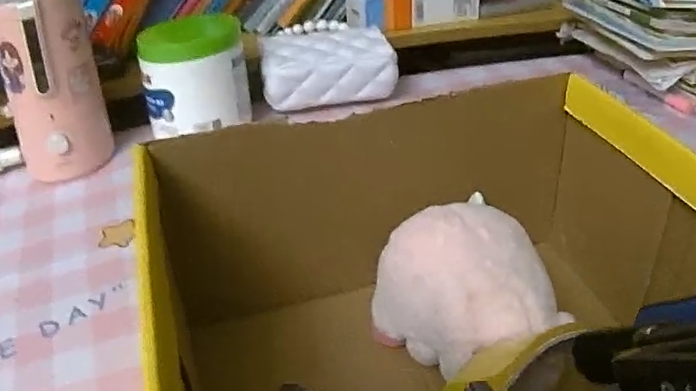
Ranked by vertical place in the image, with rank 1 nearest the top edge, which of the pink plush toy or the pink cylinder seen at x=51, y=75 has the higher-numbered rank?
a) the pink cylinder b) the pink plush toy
b
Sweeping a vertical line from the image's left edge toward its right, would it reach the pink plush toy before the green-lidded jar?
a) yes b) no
b
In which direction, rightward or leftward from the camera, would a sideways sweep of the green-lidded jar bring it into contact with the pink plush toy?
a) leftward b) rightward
b
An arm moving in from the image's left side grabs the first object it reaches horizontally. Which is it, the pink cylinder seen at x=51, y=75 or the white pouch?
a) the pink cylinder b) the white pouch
a
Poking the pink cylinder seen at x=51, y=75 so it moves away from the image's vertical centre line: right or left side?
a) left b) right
b
